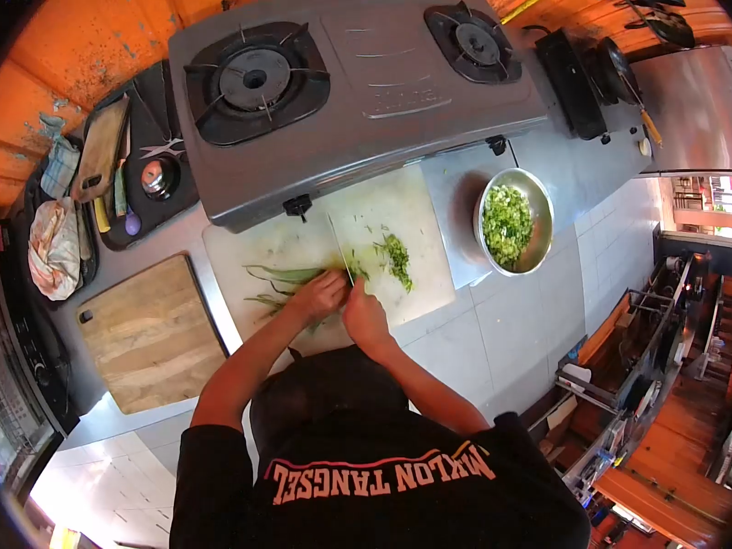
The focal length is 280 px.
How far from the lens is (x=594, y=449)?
1.161 m

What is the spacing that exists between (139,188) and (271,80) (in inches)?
13.93

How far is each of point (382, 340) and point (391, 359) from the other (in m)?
0.035

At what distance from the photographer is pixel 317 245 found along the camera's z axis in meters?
0.532

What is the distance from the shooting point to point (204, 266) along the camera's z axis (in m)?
0.492

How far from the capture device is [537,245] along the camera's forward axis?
0.648 m

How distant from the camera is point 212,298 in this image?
1.664ft

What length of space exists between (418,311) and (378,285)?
0.360 ft

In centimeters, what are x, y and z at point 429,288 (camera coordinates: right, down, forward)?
(14.0, 3.1, 60.9)

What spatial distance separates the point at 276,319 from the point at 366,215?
26.6cm

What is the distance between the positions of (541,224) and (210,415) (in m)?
0.802

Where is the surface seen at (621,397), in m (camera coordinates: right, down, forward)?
(1.925, 0.950, 1.301)

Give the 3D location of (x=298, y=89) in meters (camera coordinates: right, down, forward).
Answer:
(-0.106, -0.279, 0.349)

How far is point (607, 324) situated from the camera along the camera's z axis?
2105mm

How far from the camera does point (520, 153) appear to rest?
2.369 feet

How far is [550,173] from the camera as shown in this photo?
0.736 m

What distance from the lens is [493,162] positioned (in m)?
0.627

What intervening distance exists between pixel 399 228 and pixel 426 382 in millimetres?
310
